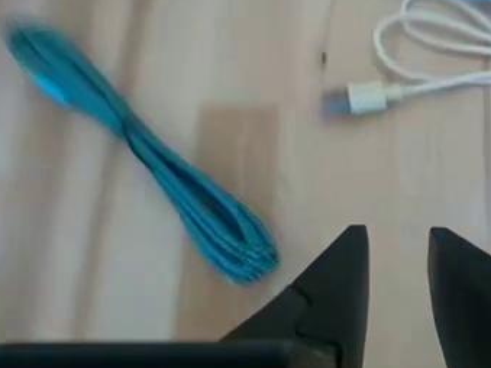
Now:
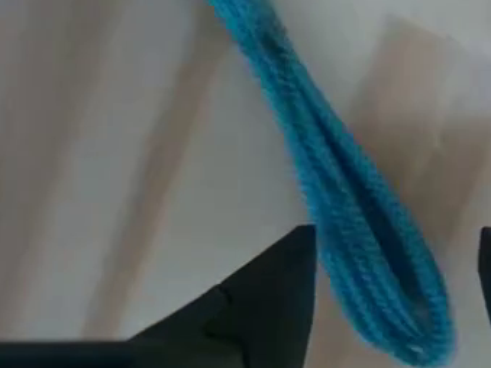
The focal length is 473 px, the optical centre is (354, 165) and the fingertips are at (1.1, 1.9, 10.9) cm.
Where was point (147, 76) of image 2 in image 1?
[84, 177]
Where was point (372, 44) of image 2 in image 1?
[196, 117]
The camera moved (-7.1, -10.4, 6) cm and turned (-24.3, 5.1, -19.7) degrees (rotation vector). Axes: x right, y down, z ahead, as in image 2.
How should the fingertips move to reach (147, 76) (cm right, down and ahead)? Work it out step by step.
Match in image 1: (84, 177)
Lens distortion: small
Without the rotation = (84, 177) rotated by (24.3, -5.1, 19.7) degrees = (36, -161)
Disparity in y = -161 - 76 = -237 px
Pixels from centre = -161 - 165 = -326 px
Depth = (focal length * move down - pixels from centre * move ahead) / disparity = (473 * (-10.4) - (-326) * 6) / (-237) = (-4919.2 - (-1956)) / (-237) = -2963.2 / (-237) = 12.5 cm
Right of the camera = (x - centre x) * depth / focal length = (147 - 354) * 12.5 / 473 = -5.5 cm
Down from the camera = (y - centre y) * depth / focal length = (76 - 165) * 12.5 / 473 = -2.4 cm
Offset = (right, down, depth) - fingertips = (-5.5, -2.4, 12.5) - (1.1, 1.9, 10.9) = (-6.6, -4.3, 1.6) cm
Would the fingertips close on that exact spot? no
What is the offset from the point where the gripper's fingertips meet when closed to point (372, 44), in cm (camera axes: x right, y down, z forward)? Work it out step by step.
Match in image 1: (196, 117)
Lens distortion: small
Without the rotation = (196, 117) rotated by (24.3, -5.1, 19.7) degrees = (185, -187)
Disparity in y = -187 - 44 = -231 px
Pixels from centre = -187 - 165 = -352 px
Depth = (focal length * move down - pixels from centre * move ahead) / disparity = (473 * (-10.4) - (-352) * 6) / (-231) = (-4919.2 - (-2112)) / (-231) = -2807.2 / (-231) = 12.2 cm
Right of the camera = (x - centre x) * depth / focal length = (372 - 354) * 12.2 / 473 = 0.5 cm
Down from the camera = (y - centre y) * depth / focal length = (44 - 165) * 12.2 / 473 = -3.1 cm
Offset = (right, down, depth) - fingertips = (0.5, -3.1, 12.2) - (1.1, 1.9, 10.9) = (-0.6, -5.0, 1.3) cm
Would the fingertips close on that exact spot? no
